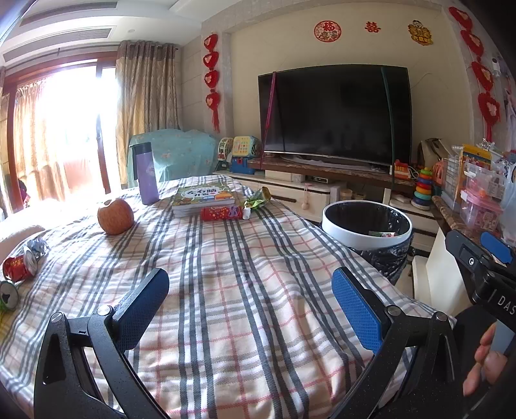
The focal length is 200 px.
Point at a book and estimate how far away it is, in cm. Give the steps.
Pixel: (215, 194)
Edges: (172, 202), (230, 192)
Size in pixels = sqrt((230 - 172)**2 + (202 - 192)**2) = 59 px
Real size ~ 16.2 cm
Distance = focal length * real size / size in pixels = 200 * 16.2 / 59 = 54.9 cm
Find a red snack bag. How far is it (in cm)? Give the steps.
Pixel: (233, 211)
Edges: (201, 213), (242, 211)
Size in pixels = sqrt((242 - 201)**2 + (213 - 211)**2) = 41 px
Real size ~ 9.2 cm
Distance = focal length * real size / size in pixels = 200 * 9.2 / 41 = 44.9 cm
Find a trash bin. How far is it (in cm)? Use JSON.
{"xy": [359, 224], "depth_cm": 44.8}
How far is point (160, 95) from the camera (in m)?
2.20
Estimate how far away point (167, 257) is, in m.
0.31
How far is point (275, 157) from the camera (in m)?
1.70
